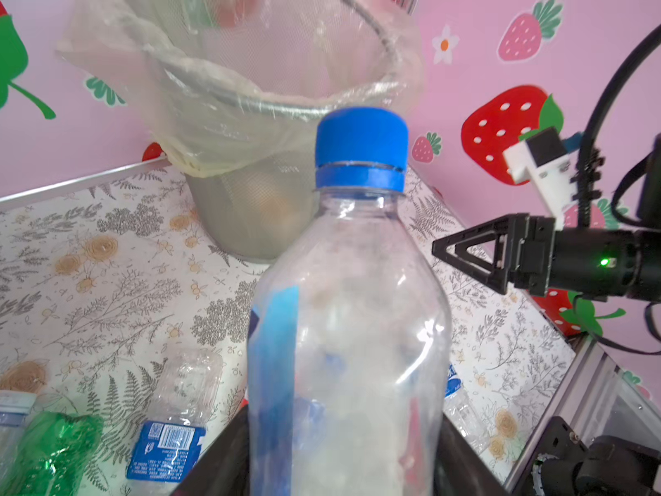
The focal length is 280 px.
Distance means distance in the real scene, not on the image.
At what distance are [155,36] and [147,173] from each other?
347 millimetres

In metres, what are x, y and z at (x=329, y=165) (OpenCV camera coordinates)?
(0.000, -0.022, 0.081)

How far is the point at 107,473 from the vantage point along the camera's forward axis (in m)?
0.303

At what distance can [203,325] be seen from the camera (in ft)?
1.309

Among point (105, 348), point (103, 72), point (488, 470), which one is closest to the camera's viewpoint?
point (488, 470)

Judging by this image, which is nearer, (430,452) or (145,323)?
(430,452)

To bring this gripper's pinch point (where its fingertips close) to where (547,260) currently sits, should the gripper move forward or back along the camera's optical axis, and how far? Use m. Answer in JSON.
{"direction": "forward", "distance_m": 0.139}

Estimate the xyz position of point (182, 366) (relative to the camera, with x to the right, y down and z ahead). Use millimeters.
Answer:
(-194, 146, 368)

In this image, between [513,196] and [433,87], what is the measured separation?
28.6 centimetres

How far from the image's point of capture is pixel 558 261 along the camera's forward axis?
0.780 feet

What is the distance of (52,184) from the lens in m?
0.461

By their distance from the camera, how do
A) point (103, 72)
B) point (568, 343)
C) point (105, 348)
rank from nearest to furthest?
point (103, 72) < point (105, 348) < point (568, 343)

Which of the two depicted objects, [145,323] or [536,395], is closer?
[145,323]

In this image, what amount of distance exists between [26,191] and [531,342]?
2.930 ft

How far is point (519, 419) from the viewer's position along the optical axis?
43.6 cm

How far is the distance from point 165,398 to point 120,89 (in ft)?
1.039

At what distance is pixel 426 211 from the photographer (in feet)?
2.032

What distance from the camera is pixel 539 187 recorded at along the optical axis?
0.261m

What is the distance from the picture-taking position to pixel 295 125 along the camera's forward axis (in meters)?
0.229

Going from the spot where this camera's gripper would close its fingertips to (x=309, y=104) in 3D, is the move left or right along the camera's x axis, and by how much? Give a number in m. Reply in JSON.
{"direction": "left", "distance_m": 0.020}

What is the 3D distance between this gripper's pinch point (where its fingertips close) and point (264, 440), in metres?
0.033

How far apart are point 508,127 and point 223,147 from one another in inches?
21.25

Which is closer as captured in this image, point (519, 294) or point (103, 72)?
point (103, 72)

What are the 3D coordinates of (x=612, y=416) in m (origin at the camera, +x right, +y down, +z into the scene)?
(0.522, 0.289, 0.478)

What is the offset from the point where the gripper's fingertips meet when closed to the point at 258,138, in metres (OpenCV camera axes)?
(-0.062, -0.140, 0.146)

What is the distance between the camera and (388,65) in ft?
1.030

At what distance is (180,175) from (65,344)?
28.8cm
